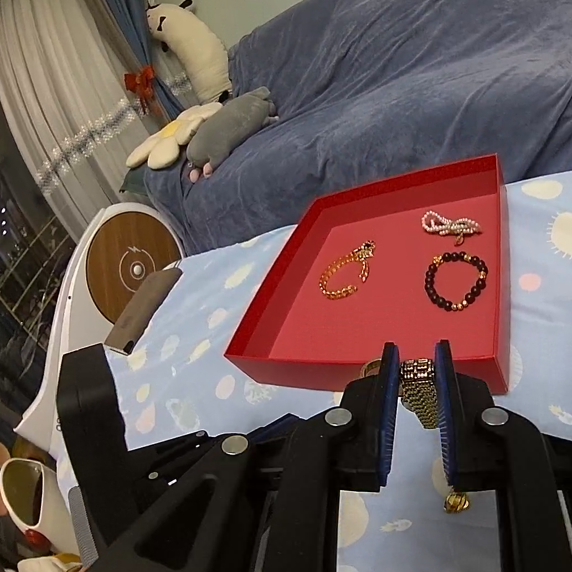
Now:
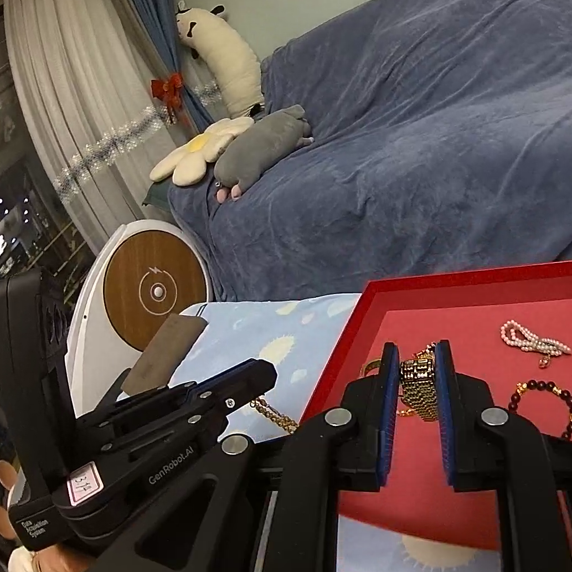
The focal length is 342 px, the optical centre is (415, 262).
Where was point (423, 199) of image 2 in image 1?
[376, 156]
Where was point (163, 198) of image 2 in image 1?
[139, 183]
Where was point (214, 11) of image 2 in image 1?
[182, 5]
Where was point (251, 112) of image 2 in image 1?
[219, 98]
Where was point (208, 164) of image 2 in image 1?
[181, 146]
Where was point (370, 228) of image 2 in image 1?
[330, 189]
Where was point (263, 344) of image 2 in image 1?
[229, 274]
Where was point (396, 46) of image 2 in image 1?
[353, 26]
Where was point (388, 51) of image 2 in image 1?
[346, 31]
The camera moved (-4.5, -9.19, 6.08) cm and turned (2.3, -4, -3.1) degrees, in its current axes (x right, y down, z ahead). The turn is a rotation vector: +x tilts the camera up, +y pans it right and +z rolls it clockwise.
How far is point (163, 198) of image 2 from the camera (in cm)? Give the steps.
Same point in image 1: (139, 183)
Lens distortion: too large to triangulate
Estimated depth ≈ 108.8 cm
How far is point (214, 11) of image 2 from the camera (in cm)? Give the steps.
Same point in image 1: (182, 5)
Lens distortion: too large to triangulate
Estimated depth ≈ 125.0 cm
